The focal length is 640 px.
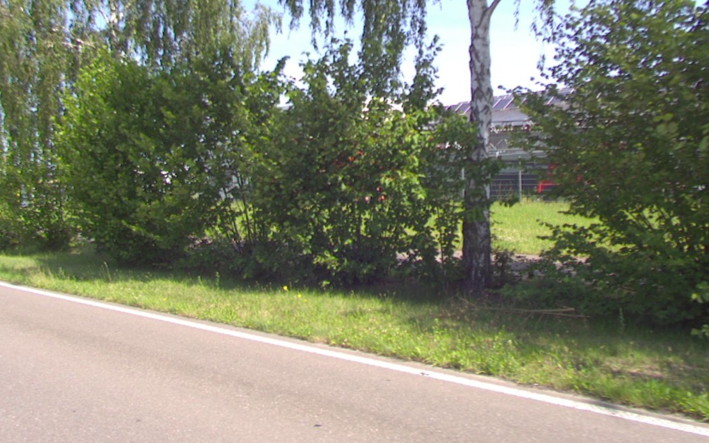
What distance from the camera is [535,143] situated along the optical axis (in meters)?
6.93

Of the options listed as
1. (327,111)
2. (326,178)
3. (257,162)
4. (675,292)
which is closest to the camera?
(675,292)

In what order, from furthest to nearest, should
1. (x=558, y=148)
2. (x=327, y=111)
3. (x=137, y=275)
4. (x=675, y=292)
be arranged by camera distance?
1. (x=137, y=275)
2. (x=327, y=111)
3. (x=558, y=148)
4. (x=675, y=292)

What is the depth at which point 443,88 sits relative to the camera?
31.8 ft

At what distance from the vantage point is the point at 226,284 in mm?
10257

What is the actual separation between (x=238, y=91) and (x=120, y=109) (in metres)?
4.40

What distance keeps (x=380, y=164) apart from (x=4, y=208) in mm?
11706

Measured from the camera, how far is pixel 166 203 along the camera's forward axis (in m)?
10.6

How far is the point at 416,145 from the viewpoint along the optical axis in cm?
899

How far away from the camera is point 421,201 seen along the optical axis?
347 inches

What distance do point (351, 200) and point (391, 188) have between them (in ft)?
3.27

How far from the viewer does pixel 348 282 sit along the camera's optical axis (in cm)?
1013

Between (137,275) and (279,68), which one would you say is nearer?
(279,68)

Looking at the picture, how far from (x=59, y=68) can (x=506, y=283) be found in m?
11.7

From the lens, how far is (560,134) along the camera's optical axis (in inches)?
315

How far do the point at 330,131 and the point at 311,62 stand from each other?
1243 millimetres

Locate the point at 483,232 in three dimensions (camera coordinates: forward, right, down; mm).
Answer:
(9153, 1848, 147)

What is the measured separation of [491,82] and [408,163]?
1.72 metres

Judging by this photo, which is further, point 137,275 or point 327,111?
point 137,275

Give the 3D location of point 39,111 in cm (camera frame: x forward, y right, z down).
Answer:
(1660, -829, -282)

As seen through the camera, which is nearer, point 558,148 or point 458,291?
point 558,148

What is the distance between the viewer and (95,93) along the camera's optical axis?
13.2 metres

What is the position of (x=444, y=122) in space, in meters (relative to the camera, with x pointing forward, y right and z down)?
(8.76, 1.24, -1.33)
